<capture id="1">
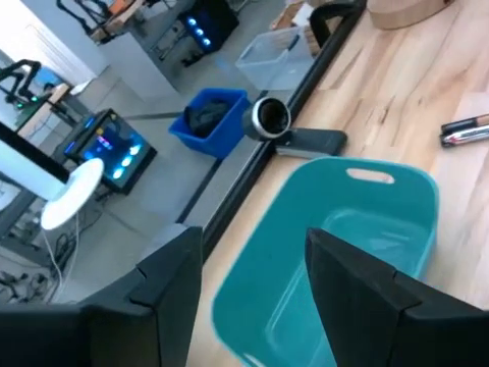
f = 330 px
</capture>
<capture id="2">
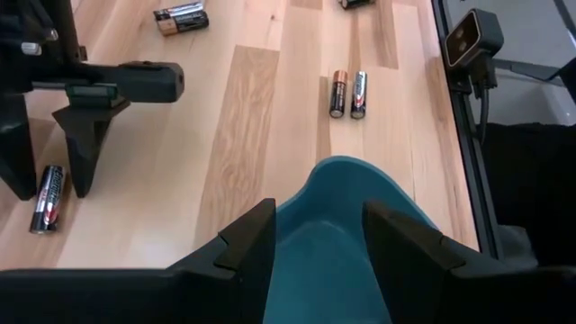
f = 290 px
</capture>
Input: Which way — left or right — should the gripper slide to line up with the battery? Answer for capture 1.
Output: right
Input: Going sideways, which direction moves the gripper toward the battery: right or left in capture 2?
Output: left
